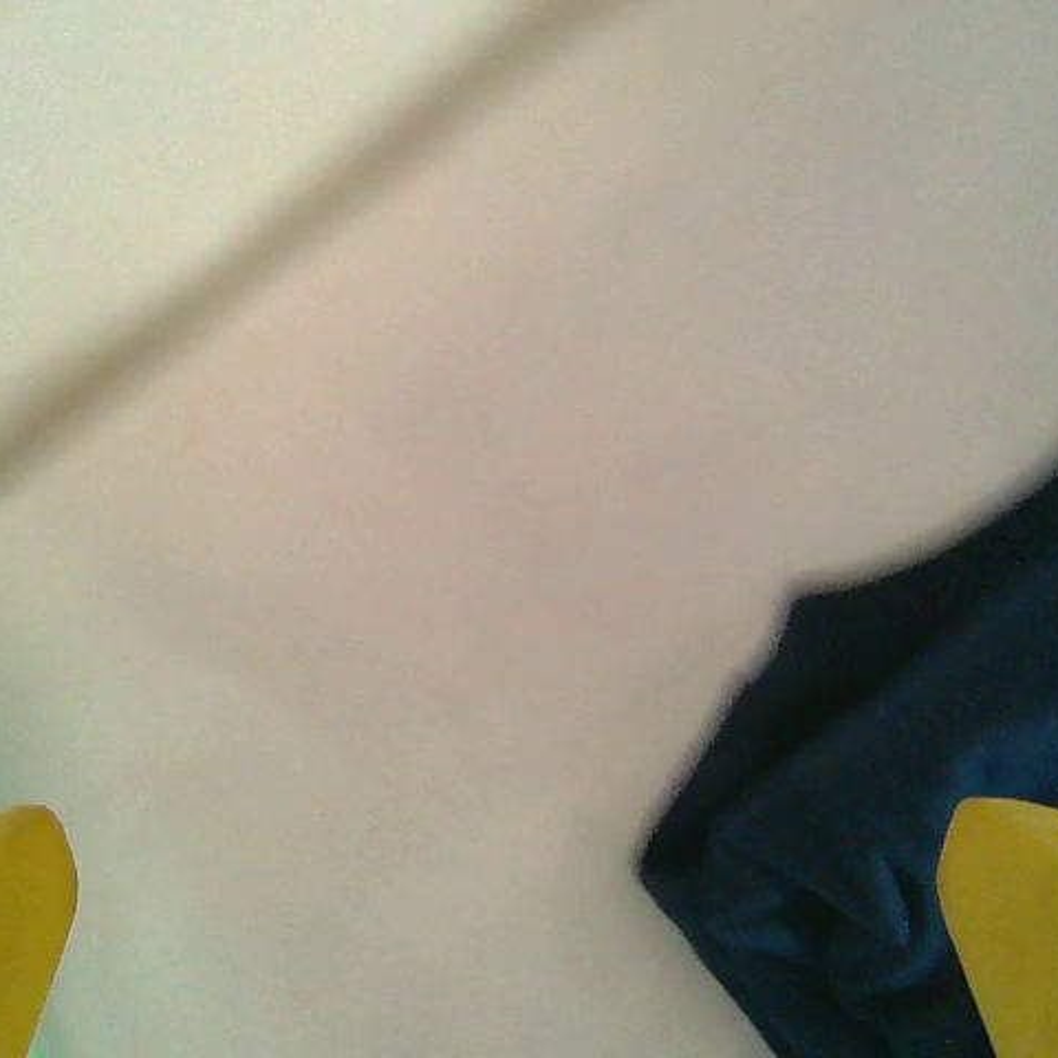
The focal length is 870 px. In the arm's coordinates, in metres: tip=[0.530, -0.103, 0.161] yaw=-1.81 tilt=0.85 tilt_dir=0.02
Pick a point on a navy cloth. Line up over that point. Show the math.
Navy cloth: at (973, 752)
Spot straight below the gripper: (657, 853)
Error right in the picture ≈ 0.069 m
Error up in the picture ≈ 0.019 m
Picture right, in the arm's axes = (cos(yaw), sin(yaw)) = (cos(-1.81), sin(-1.81)) = (-0.237, -0.972)
Picture up, in the arm's axes = (-sin(yaw), cos(yaw)) = (0.972, -0.237)
Move = error right · picture right + error up · picture up = 0.069 · (-0.237, -0.972) + 0.019 · (0.972, -0.237) = (0.002, -0.072) m
Goal = tip + move = (0.530, -0.103) + (0.002, -0.072) = (0.532, -0.175) m
Length of the move = √(0.002² + (-0.072)²) = 0.072 m
Lined up to begin with (within 0.02 m)? 0.072 ≥ 0.02, so no
